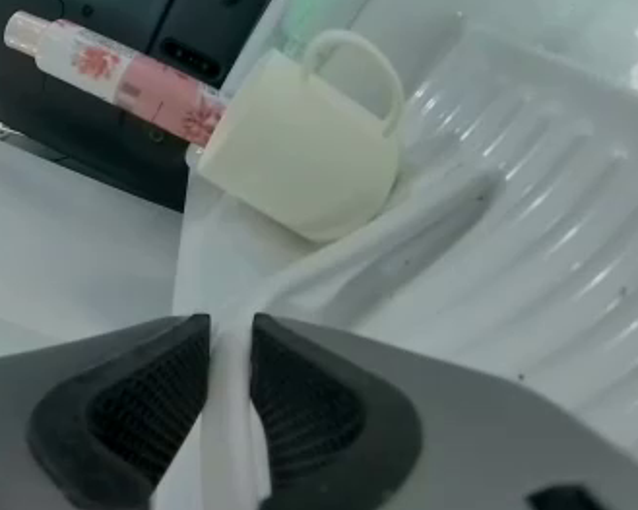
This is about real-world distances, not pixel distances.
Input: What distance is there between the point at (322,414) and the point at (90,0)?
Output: Straight line: 17.5 inches.
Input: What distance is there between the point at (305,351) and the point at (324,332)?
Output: Straight line: 0.6 inches.
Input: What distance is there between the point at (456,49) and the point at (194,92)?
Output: Straight line: 6.7 inches.
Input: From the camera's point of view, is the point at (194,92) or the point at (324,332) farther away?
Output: The point at (194,92) is the more distant one.
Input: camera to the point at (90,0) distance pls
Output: Around 7.4 inches.
